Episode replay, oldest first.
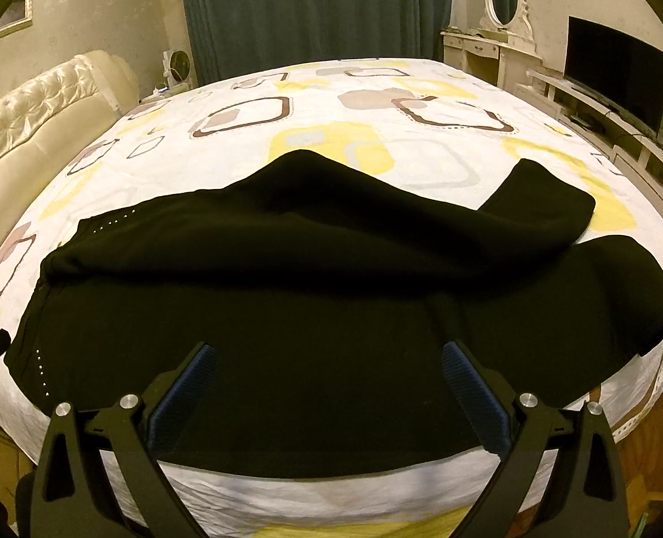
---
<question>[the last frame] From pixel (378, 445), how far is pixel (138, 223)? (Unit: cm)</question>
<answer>around 31.5 centimeters</answer>
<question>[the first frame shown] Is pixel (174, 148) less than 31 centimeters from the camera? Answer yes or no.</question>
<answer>no</answer>
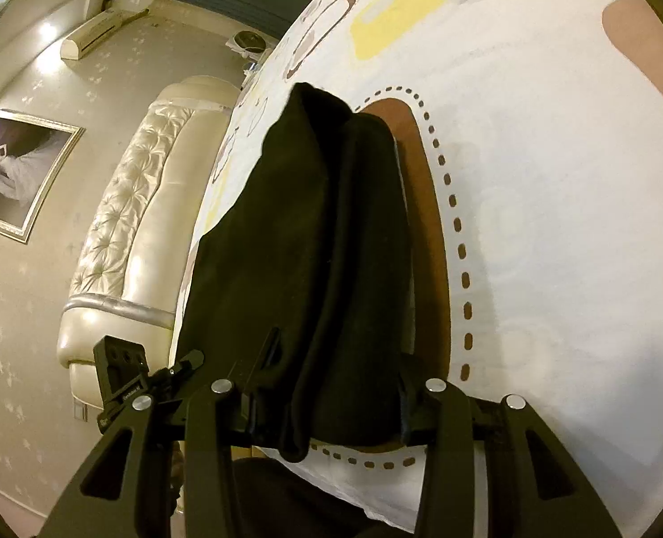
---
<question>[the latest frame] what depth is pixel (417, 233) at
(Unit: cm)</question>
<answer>around 11.8 centimeters</answer>
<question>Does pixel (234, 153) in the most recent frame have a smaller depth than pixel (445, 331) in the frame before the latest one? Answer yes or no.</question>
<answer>no</answer>
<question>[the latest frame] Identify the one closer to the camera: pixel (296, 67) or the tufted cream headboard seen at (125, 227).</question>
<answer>pixel (296, 67)</answer>
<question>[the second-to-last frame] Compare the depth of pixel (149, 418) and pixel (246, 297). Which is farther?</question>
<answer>pixel (246, 297)</answer>
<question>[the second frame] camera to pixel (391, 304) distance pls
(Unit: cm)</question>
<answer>around 9.5 centimeters</answer>
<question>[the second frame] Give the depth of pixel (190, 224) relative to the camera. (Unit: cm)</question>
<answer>around 109.4 centimeters</answer>
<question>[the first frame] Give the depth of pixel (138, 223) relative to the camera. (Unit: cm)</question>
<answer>around 25.2 centimeters</answer>
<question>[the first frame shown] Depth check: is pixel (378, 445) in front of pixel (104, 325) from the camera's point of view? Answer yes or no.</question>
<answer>yes</answer>
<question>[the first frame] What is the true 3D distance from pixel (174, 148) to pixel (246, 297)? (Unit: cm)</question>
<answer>around 48.1 centimeters</answer>
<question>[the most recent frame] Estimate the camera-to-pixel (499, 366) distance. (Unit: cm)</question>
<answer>around 7.3 centimeters</answer>
